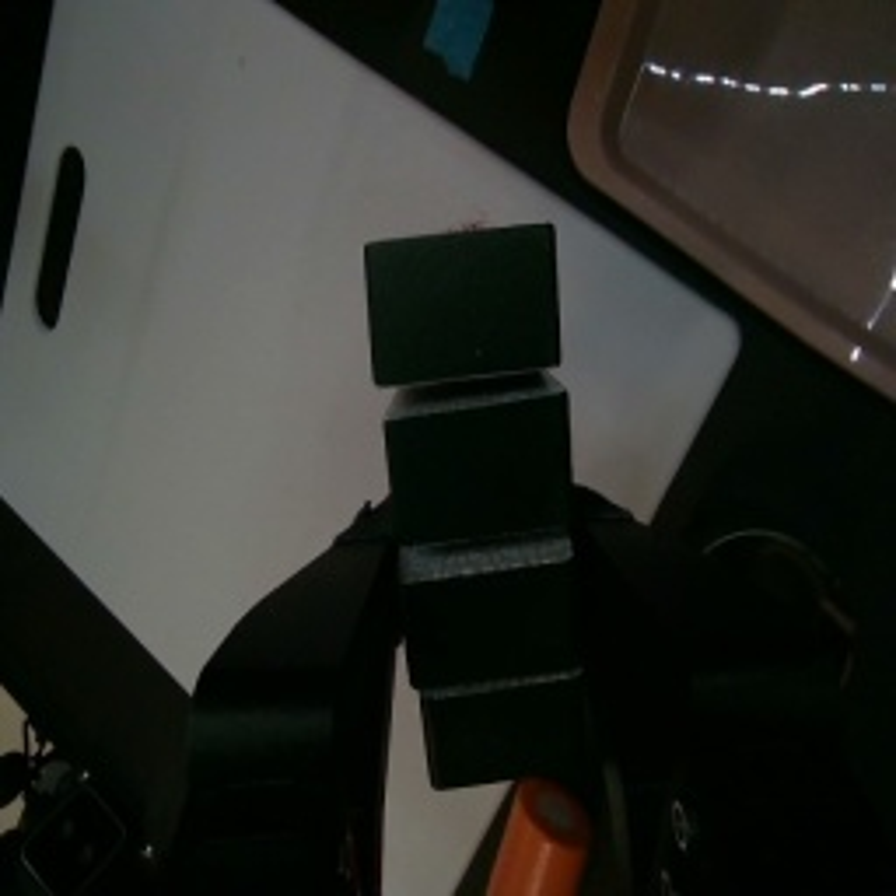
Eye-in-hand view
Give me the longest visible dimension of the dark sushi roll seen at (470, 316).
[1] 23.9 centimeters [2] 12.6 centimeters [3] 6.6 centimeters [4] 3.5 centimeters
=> 4
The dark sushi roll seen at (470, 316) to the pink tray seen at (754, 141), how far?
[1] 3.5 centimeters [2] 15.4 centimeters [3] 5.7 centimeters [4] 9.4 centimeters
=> 2
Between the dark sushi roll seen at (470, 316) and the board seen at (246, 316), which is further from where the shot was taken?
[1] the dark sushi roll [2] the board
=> 2
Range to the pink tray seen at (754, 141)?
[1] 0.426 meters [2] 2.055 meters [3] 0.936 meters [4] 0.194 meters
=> 4
